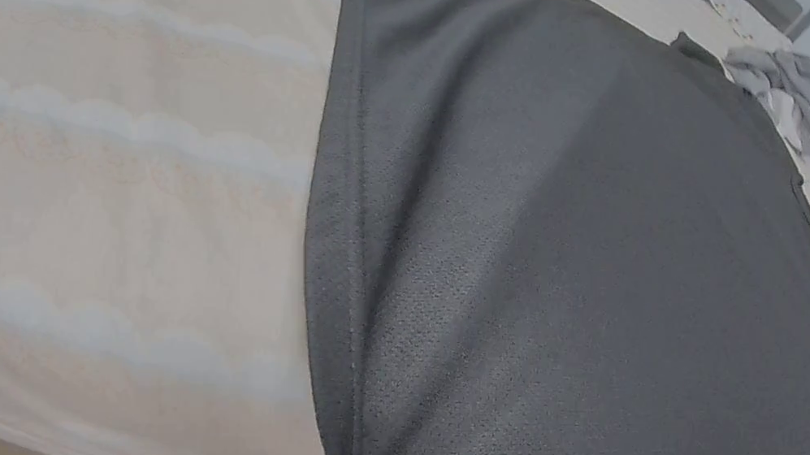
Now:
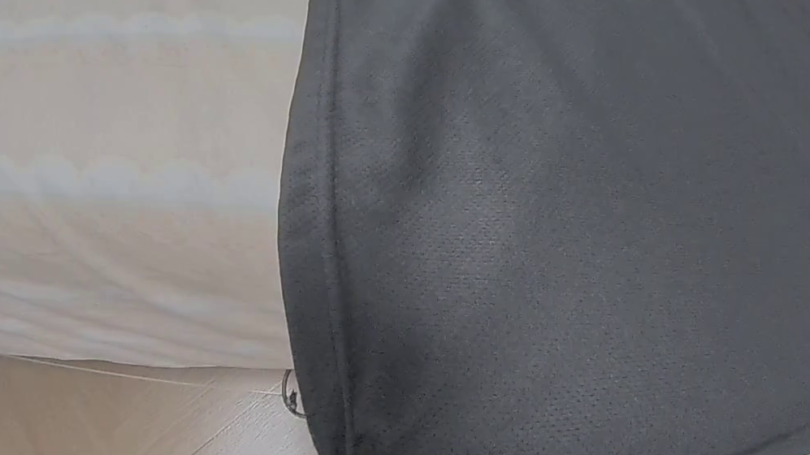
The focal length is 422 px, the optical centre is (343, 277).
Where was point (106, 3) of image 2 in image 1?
[62, 76]
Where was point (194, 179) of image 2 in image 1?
[111, 329]
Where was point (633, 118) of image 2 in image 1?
[611, 304]
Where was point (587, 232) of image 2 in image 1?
[547, 442]
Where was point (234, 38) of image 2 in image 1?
[190, 155]
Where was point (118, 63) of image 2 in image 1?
[54, 159]
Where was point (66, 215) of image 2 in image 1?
out of view
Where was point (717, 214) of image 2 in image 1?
[682, 410]
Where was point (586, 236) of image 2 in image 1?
[546, 446]
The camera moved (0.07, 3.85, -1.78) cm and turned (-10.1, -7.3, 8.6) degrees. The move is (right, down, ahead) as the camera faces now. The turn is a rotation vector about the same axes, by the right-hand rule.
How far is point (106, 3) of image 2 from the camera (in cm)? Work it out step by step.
Match in image 1: (62, 76)
Lens distortion: too large to triangulate
Depth by eye ≈ 16.4 cm
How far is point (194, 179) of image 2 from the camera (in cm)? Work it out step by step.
Match in image 1: (111, 329)
Lens distortion: too large to triangulate
Depth by eye ≈ 14.4 cm
